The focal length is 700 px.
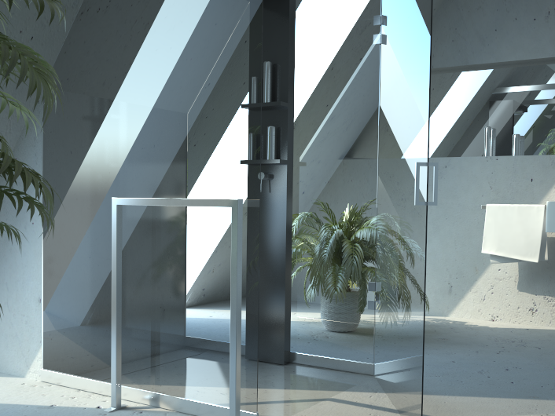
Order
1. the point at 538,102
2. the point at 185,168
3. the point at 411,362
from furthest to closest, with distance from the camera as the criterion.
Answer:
1. the point at 538,102
2. the point at 185,168
3. the point at 411,362

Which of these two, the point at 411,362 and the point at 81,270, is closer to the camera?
the point at 411,362

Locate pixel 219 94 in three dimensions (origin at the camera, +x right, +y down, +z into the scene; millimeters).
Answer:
(-220, -432, 2686)

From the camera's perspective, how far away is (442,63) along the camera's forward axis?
5341 mm

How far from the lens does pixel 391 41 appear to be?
3.12 meters

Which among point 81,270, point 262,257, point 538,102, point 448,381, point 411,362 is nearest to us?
point 411,362

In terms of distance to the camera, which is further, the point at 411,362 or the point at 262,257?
the point at 262,257

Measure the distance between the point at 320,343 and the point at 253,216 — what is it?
4.08 ft

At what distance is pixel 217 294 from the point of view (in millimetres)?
2690

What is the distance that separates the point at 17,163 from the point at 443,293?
4.19 meters

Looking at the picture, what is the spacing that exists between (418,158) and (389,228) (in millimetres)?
603

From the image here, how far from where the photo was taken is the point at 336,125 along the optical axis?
3.55 m

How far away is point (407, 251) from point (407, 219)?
0.41 ft

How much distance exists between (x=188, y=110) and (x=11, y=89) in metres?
0.92

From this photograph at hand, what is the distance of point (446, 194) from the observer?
5312mm

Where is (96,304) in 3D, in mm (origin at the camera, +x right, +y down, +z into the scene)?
(-792, 422, 3059)

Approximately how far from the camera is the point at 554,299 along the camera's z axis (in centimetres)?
487

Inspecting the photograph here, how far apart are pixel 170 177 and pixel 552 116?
3.30 m

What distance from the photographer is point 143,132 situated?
2.90 meters

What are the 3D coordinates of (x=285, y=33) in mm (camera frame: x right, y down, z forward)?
(44, -903, 3646)

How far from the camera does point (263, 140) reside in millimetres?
3718

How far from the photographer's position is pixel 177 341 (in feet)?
9.19

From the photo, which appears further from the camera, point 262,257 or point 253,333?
point 262,257
